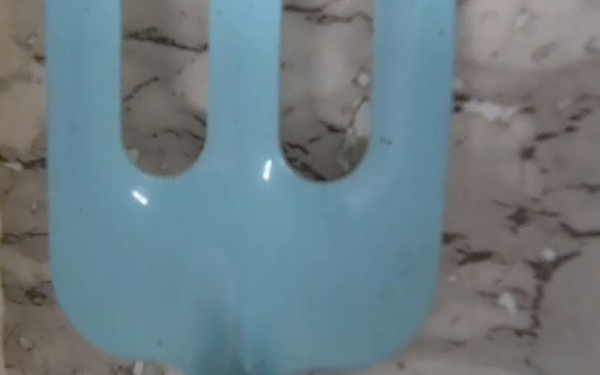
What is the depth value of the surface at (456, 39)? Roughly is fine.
approximately 9 cm
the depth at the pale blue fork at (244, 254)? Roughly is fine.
approximately 9 cm
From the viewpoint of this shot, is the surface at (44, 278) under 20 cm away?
yes
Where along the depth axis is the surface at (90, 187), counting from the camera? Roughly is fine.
approximately 8 cm
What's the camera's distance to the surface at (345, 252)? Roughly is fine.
approximately 9 cm
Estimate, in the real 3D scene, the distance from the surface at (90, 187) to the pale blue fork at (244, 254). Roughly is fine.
approximately 3 cm
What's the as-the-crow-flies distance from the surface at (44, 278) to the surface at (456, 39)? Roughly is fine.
approximately 9 cm
